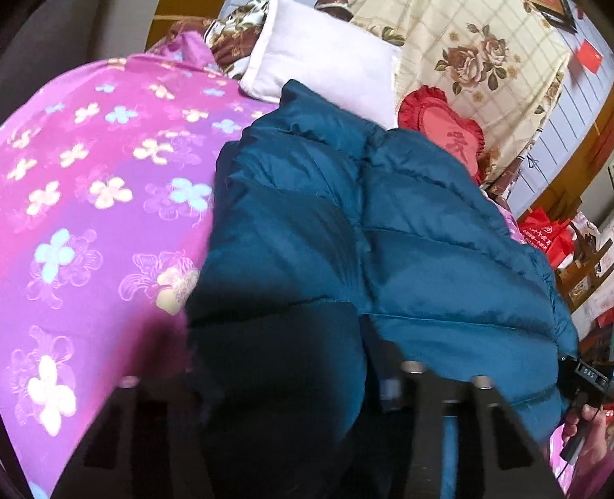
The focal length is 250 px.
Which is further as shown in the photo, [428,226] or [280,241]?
[428,226]

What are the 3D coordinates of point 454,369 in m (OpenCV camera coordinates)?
(0.081, 0.065, 0.105)

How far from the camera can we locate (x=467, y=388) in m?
0.063

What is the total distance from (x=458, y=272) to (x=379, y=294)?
0.054m

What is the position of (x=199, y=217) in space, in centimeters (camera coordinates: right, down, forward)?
(-8.3, -2.5, 17.5)

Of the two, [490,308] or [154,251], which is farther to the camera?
[154,251]

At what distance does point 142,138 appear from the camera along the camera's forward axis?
0.674ft

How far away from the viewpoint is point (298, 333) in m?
0.087

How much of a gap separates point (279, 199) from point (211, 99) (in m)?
0.331

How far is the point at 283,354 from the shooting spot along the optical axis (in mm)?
80

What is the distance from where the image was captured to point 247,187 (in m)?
0.132

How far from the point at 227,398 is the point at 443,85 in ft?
3.372

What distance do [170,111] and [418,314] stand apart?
0.360 m

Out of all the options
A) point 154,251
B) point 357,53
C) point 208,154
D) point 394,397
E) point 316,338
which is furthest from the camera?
point 357,53

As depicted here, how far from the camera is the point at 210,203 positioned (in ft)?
0.622

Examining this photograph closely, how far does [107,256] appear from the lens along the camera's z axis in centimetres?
12.2

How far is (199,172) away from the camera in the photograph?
20.9cm
